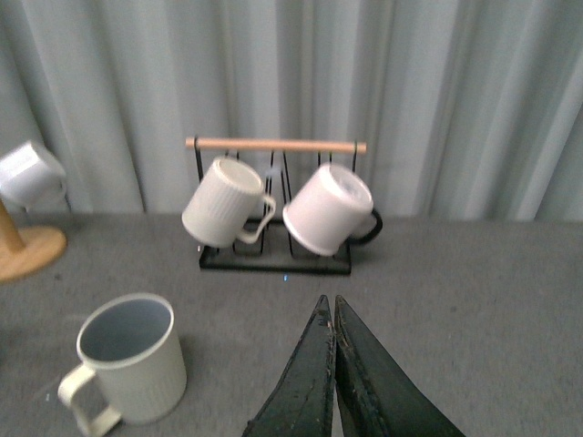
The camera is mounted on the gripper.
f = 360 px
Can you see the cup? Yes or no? yes
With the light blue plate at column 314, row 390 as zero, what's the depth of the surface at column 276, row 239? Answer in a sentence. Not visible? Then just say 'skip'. skip
